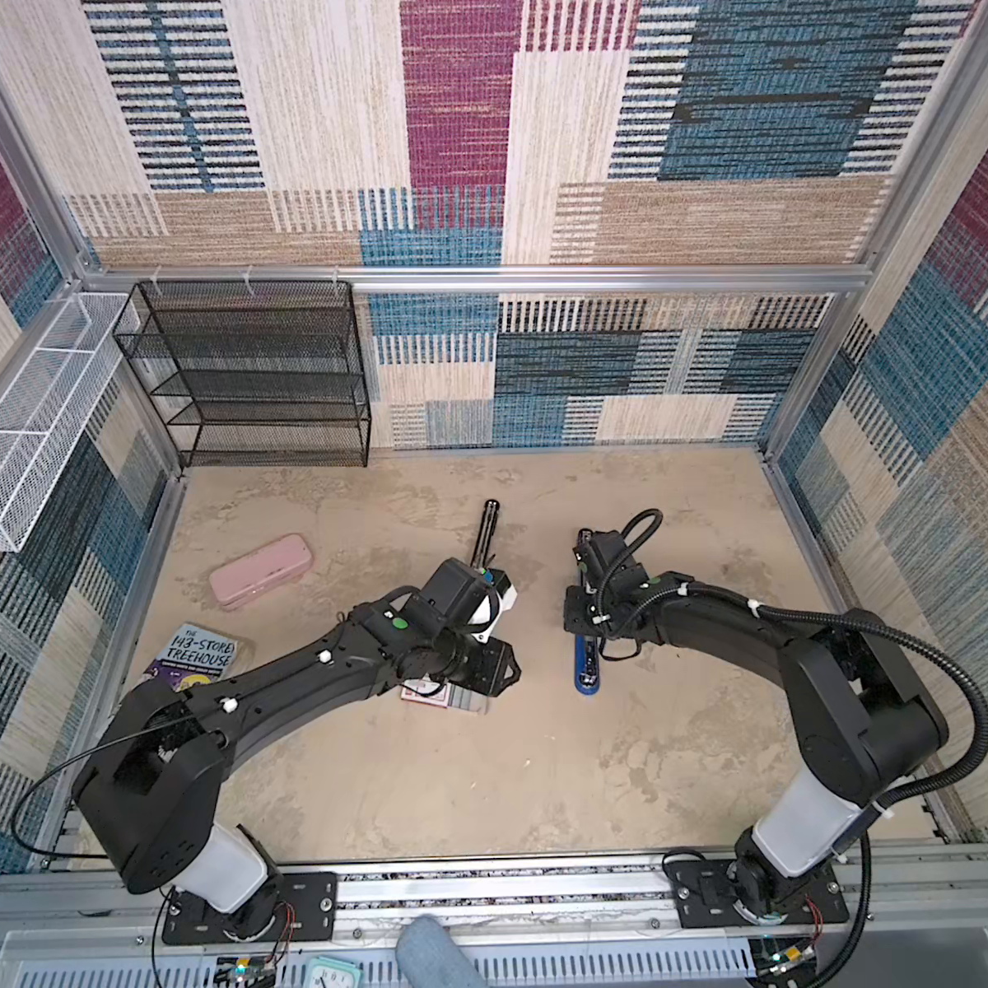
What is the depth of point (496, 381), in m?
1.168
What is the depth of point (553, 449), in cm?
128.4
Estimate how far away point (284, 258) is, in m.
0.959
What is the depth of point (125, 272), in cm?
94.9
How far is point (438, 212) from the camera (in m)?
0.911
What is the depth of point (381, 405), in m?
1.191
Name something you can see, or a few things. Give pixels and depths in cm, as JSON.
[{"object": "black stapler", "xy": [491, 509], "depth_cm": 111.9}, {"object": "black mesh shelf rack", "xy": [240, 373], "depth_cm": 112.5}, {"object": "teal electronics box", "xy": [322, 971], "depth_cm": 68.7}, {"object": "purple paperback book", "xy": [193, 655], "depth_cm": 93.5}, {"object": "grey rounded object", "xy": [428, 953], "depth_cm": 68.9}, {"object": "pink pencil case", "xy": [234, 581], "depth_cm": 101.8}]
